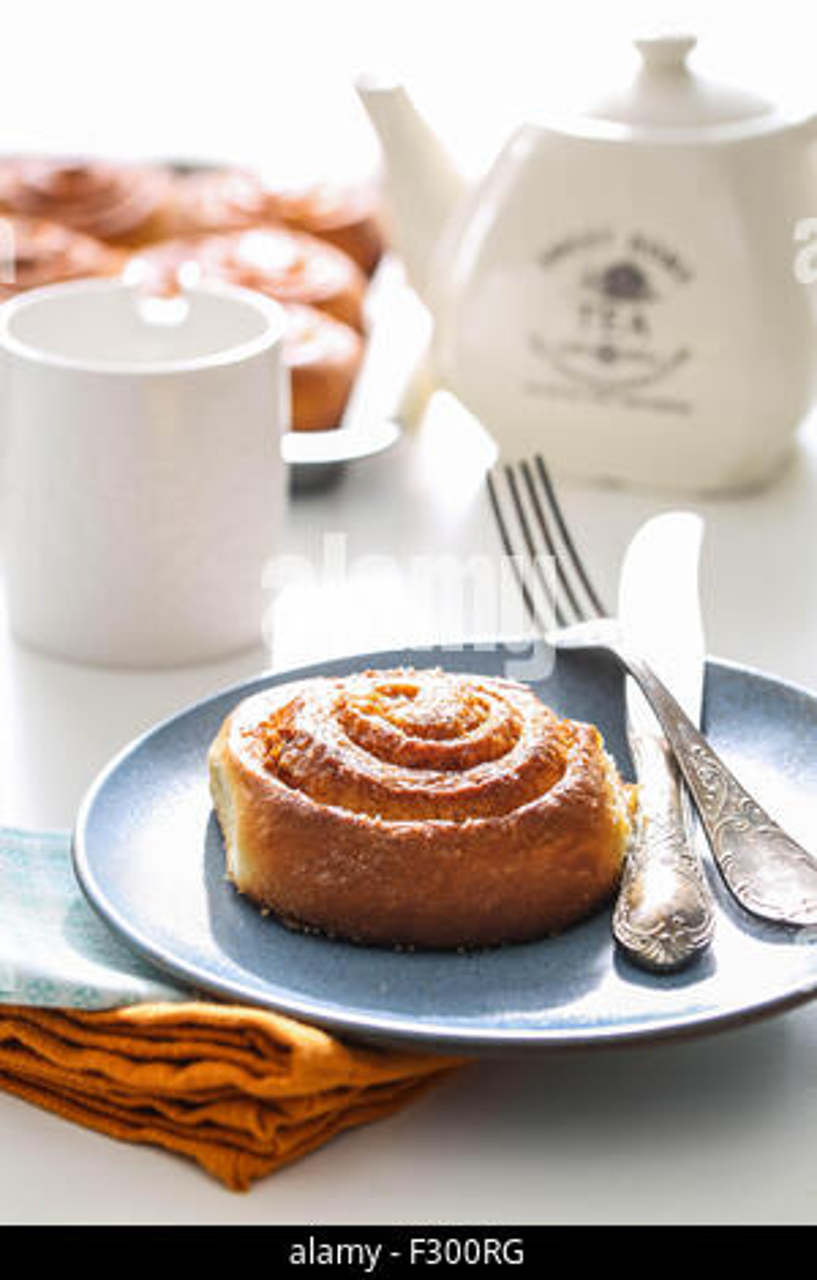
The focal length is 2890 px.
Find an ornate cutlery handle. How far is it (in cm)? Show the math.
Location: (663, 870)
Opposite edges: (654, 736), (665, 970)
Apparent size = √((665 - 654)² + (970 - 736)²) = 234 px
Actual size ≈ 5.5 cm
Distance from the camera = focal length · actual size / apparent size = 2890 · 5.5 / 234 = 67.9 cm
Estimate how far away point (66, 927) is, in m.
0.69
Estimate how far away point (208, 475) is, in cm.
83.9
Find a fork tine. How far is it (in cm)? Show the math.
Location: (540, 540)
Opposite edges: (507, 464), (573, 619)
Apparent size = √((573 - 507)² + (619 - 464)²) = 168 px
Actual size ≈ 5.4 cm
Distance from the camera = focal length · actual size / apparent size = 2890 · 5.4 / 168 = 92.9 cm
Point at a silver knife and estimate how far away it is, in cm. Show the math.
Location: (663, 807)
Opposite edges: (663, 518), (663, 970)
Apparent size = 970 - 518 = 452 px
Actual size ≈ 11.2 cm
Distance from the camera = focal length · actual size / apparent size = 2890 · 11.2 / 452 = 71.6 cm
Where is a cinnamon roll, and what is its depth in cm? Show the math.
Location: (418, 807)
Opposite edges: (211, 785), (625, 834)
Apparent size = √((625 - 211)² + (834 - 785)²) = 417 px
Actual size ≈ 9.8 cm
Distance from the camera = focal length · actual size / apparent size = 2890 · 9.8 / 417 = 67.9 cm
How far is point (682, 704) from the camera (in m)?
0.76
